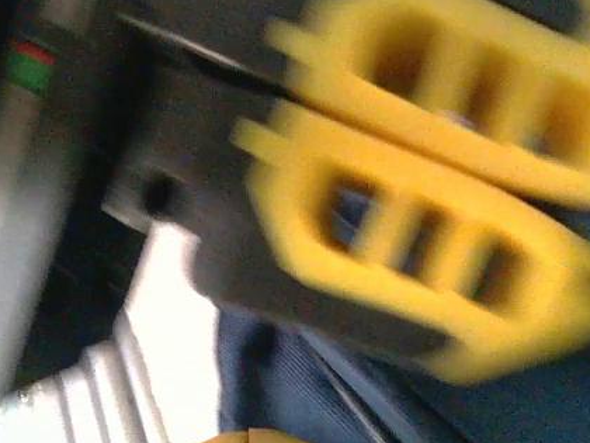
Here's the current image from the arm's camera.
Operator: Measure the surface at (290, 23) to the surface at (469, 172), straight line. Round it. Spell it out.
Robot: Three centimetres
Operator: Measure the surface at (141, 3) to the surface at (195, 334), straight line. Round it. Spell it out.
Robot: Twenty-eight centimetres
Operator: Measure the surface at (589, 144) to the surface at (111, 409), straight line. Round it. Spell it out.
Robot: Thirty-four centimetres
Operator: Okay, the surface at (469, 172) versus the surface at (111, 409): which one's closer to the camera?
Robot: The surface at (469, 172)
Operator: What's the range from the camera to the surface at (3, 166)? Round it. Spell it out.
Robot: Seven centimetres
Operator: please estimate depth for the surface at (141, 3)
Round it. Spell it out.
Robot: Seven centimetres
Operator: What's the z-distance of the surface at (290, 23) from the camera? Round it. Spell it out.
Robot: Seven centimetres
